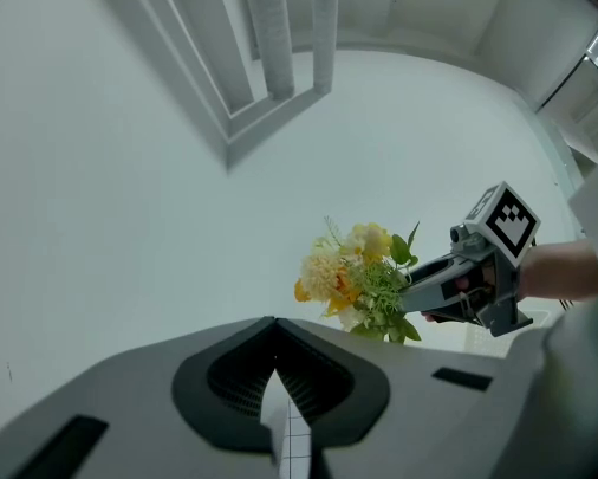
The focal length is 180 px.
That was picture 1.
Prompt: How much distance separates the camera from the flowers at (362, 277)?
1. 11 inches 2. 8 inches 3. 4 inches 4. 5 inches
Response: 2

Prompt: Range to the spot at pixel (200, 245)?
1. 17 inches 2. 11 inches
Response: 1

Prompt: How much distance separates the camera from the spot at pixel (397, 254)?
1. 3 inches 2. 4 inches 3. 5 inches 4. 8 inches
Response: 4

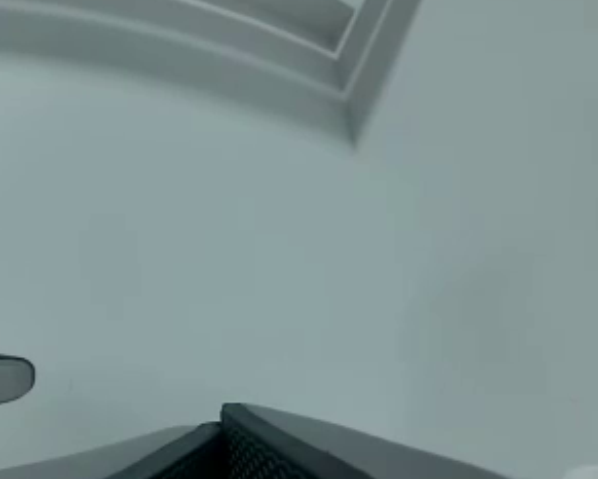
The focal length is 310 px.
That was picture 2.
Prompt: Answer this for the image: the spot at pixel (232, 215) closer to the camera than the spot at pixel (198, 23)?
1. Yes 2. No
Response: 1

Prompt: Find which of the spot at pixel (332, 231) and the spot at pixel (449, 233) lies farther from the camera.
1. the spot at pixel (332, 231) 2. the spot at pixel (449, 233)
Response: 1

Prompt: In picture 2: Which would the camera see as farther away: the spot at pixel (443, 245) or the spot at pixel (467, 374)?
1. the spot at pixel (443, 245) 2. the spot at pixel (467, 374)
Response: 1

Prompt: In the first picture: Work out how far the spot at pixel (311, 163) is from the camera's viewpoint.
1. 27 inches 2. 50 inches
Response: 1

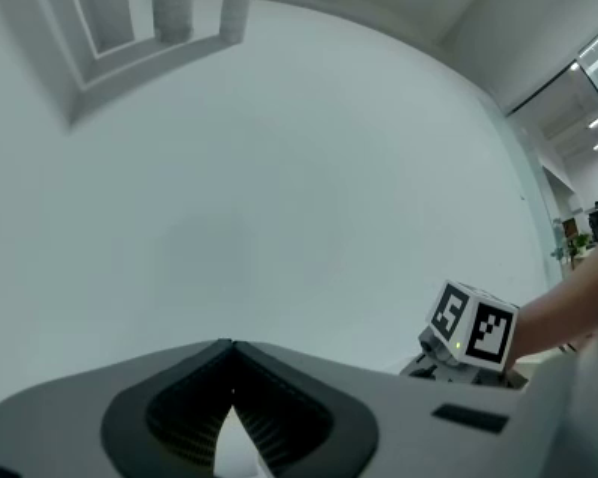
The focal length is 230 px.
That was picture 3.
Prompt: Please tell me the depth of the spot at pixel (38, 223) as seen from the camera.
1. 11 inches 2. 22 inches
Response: 1

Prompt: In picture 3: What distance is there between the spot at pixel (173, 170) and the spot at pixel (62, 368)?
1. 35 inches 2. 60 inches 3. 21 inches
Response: 3

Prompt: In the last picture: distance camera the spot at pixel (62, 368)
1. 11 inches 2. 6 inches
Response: 1

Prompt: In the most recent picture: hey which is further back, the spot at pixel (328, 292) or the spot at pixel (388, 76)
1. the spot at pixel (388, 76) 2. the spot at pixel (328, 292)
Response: 1

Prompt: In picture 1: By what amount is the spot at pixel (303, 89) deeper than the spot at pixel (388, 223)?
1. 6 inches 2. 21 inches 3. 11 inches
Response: 1

